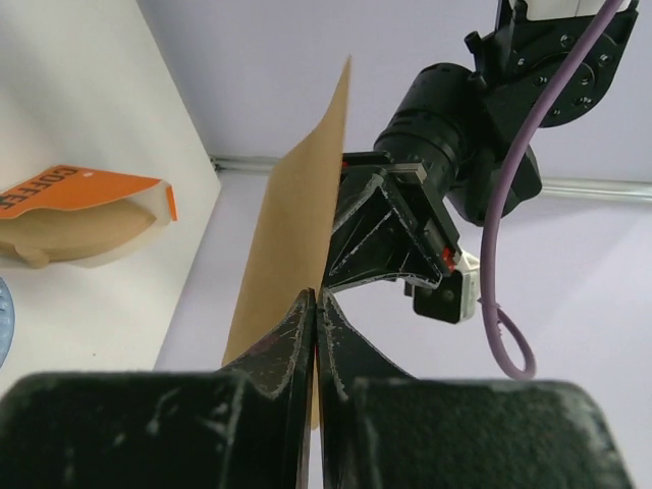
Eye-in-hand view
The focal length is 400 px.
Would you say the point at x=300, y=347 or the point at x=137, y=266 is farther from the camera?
The point at x=137, y=266
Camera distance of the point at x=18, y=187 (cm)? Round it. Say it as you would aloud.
Forty centimetres
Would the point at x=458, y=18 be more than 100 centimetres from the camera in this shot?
No
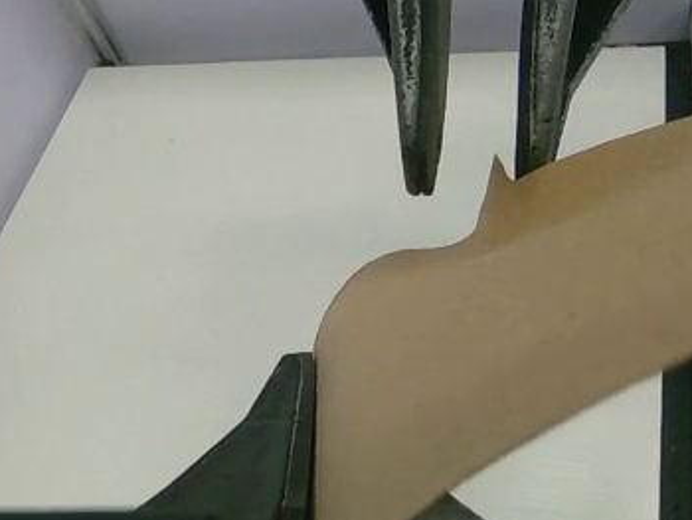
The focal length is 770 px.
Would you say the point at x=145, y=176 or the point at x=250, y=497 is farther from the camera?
The point at x=145, y=176
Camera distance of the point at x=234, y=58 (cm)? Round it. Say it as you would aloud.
One hundred three centimetres
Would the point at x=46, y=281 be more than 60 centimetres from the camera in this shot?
Yes
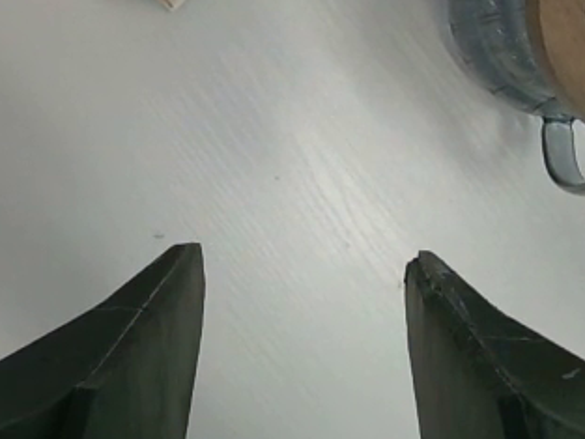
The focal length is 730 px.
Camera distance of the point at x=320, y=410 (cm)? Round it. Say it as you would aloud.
Thirty-seven centimetres
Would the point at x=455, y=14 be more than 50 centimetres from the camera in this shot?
No
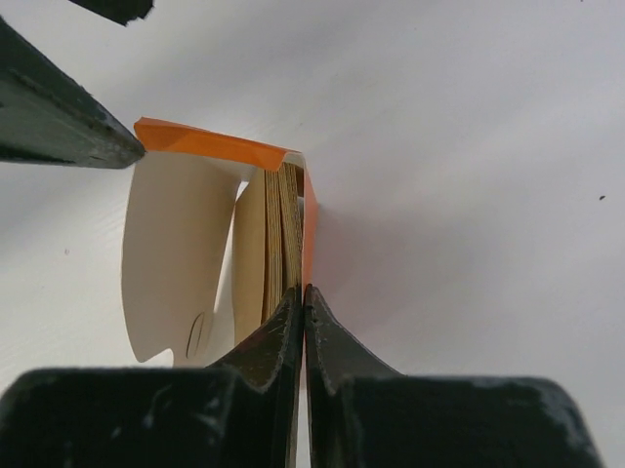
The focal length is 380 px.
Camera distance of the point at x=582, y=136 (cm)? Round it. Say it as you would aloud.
Twenty-three centimetres
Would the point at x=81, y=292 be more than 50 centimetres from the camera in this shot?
No
